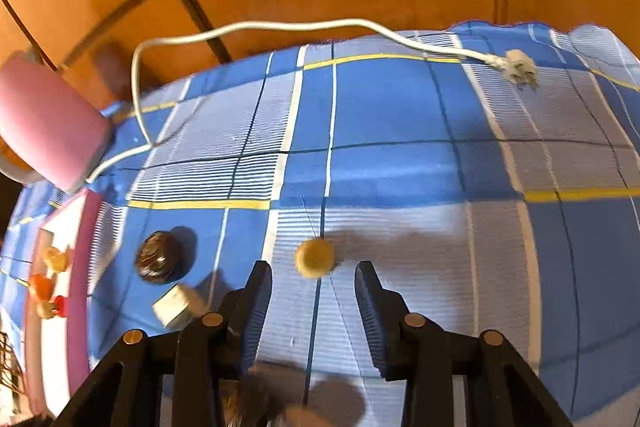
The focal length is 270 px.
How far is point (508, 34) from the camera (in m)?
0.218
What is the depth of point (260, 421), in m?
0.103
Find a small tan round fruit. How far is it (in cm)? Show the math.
Location: (313, 257)
Edges: (294, 263), (336, 253)
Apparent span = √((336 − 294)² + (263 − 253)²) = 43 px
Physical span ≈ 2.5 cm
Distance from the camera = focal length × physical span ÷ apparent span = 270 × 2.5 ÷ 43 = 15.7 cm
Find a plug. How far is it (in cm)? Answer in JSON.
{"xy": [516, 70], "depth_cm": 17.6}
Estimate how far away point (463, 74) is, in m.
0.207
